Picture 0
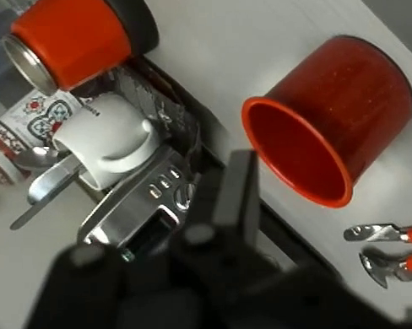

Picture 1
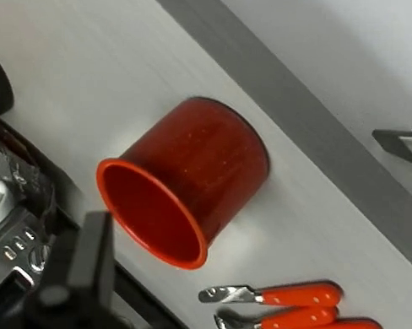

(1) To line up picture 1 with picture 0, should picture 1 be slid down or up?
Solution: up
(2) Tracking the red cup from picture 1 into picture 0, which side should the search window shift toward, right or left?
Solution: right
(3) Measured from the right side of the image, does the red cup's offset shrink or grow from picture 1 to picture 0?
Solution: shrink
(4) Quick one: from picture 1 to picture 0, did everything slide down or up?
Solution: up
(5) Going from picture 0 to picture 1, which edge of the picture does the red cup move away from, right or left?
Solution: right
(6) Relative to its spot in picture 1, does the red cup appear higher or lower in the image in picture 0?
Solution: higher
